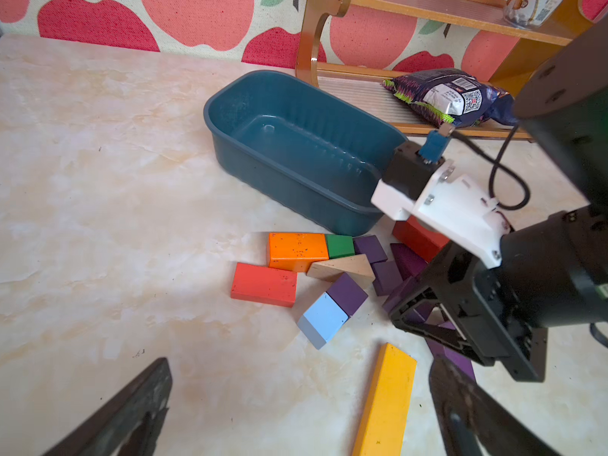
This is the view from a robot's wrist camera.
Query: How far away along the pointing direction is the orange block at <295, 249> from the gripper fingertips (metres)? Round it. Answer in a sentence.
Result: Depth-wise, along the approach, the orange block at <295, 249> lies in front of the fingers by 0.15 m.
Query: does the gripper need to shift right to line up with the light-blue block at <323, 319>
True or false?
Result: true
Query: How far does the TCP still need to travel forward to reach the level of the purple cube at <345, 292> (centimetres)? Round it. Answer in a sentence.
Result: For the fingertips to be even with the purple cube at <345, 292>, the arm must advance 12 cm.
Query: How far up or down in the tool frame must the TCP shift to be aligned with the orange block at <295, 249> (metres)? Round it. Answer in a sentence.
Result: For the arm to point straight at the orange block at <295, 249>, its up/down shift in the gripper's own frame is 0.05 m down.
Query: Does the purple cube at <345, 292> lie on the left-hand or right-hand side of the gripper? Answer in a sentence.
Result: Compared with the jaws, the purple cube at <345, 292> is off to the right.
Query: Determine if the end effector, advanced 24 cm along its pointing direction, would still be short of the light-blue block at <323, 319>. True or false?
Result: false
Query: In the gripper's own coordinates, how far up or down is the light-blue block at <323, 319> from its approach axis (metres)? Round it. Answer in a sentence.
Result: The gripper's vertical error to the light-blue block at <323, 319>, expressed in its own frame, is 0.08 m down.
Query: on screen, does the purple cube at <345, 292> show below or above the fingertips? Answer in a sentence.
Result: The purple cube at <345, 292> appears above the fingertips in the picture.
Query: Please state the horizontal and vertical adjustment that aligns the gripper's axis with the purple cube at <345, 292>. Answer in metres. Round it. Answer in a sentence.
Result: The in-plane displacement from the gripper axis to the purple cube at <345, 292> amounts to 0.04 m right and 0.07 m down.
